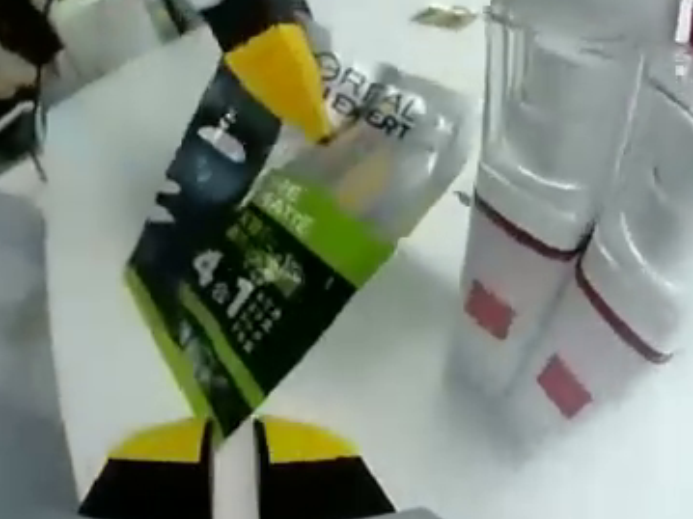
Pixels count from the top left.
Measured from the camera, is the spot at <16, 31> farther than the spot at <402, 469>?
Yep
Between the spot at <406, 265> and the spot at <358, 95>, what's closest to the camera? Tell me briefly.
That would be the spot at <358, 95>.
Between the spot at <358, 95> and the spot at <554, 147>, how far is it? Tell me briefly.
They're about 10.8 cm apart.
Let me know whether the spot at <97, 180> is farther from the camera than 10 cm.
Yep
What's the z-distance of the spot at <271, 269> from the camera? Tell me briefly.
The camera is 14.9 cm from the spot at <271, 269>.
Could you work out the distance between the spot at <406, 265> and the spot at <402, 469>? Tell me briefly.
Around 8.7 cm, point to point.
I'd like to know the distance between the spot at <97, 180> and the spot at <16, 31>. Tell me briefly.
~138.2 cm
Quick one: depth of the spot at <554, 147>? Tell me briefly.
It's about 6.2 cm away.
